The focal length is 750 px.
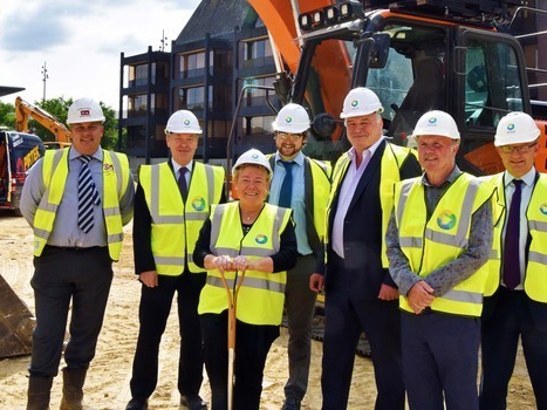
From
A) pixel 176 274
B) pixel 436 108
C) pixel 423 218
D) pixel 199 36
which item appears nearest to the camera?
pixel 423 218

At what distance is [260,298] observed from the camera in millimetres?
4019

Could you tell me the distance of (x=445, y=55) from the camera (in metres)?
6.11

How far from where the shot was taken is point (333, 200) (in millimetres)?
4144

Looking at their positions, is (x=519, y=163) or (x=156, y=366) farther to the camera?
(x=156, y=366)

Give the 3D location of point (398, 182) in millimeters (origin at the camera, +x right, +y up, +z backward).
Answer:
(641, 117, -3885)

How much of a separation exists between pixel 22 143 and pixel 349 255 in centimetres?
1649

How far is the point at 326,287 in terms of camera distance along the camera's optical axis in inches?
164

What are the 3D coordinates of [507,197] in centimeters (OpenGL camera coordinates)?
(123, 4, -402)

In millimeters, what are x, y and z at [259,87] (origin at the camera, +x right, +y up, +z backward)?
(-130, 1087, -6968)

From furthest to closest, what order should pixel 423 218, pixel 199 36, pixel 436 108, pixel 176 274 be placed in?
pixel 199 36, pixel 436 108, pixel 176 274, pixel 423 218

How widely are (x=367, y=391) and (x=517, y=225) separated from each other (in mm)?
1997

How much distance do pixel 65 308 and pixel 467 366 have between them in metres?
2.46

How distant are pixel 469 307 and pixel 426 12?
11.4 ft

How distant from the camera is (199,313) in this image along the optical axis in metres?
4.12

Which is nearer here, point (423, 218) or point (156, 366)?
point (423, 218)

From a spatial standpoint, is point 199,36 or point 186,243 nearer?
point 186,243

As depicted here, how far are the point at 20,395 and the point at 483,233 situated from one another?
11.2 ft

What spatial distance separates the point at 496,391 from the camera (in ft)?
12.9

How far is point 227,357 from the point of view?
405cm

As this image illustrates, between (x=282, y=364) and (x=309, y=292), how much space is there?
56.9 inches

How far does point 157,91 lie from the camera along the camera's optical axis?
51.2 m

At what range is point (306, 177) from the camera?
4.81 meters
